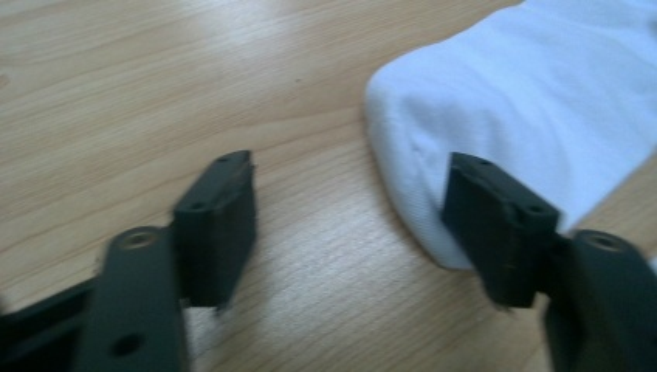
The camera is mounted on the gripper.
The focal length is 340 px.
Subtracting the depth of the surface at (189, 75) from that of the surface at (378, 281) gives -33mm.
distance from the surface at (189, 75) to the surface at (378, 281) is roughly 105mm
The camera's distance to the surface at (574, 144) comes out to 123mm.
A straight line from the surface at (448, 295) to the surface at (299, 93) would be 88mm long.
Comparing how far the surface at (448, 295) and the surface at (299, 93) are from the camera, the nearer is the surface at (448, 295).
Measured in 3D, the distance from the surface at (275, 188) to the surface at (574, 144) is 110mm.
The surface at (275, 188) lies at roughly 112mm from the camera.
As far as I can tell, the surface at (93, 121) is 121mm from the camera.
